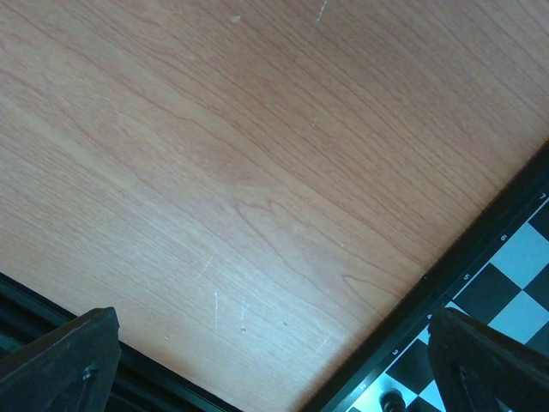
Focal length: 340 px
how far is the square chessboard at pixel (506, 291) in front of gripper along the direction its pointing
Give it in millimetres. About 97 mm along the axis.
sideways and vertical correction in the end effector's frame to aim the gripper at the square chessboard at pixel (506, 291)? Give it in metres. Move the gripper 0.147 m right and 0.064 m down.
